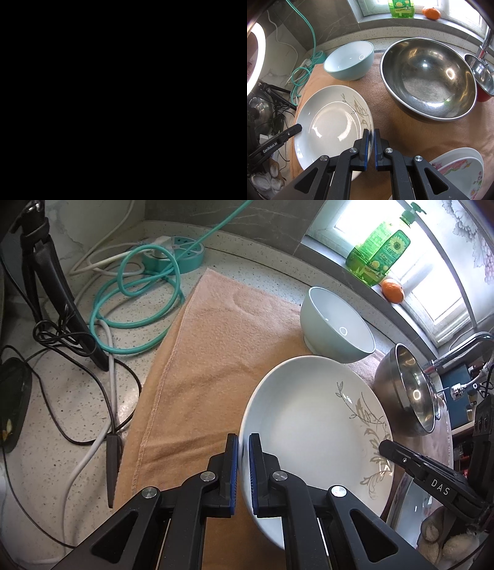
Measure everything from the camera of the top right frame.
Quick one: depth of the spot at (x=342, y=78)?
The distance from the camera to the spot at (x=342, y=78) is 17 cm.
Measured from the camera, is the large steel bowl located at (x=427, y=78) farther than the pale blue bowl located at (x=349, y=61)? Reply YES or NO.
NO
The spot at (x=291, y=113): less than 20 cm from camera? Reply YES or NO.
NO
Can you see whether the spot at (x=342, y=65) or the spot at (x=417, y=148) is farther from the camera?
Of the pair the spot at (x=342, y=65) and the spot at (x=417, y=148), the one farther out is the spot at (x=342, y=65).
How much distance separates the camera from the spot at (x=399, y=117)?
The camera's distance to the spot at (x=399, y=117) comes out to 15 cm.
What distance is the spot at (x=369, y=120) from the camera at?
From where the picture was taken, the spot at (x=369, y=120) is about 13 cm away.
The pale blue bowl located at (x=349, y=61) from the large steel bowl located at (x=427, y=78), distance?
The segment joining the pale blue bowl located at (x=349, y=61) and the large steel bowl located at (x=427, y=78) has a length of 17 cm.
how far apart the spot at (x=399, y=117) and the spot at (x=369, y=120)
The vector from the spot at (x=399, y=117) to the spot at (x=369, y=120) has a length of 6 cm.
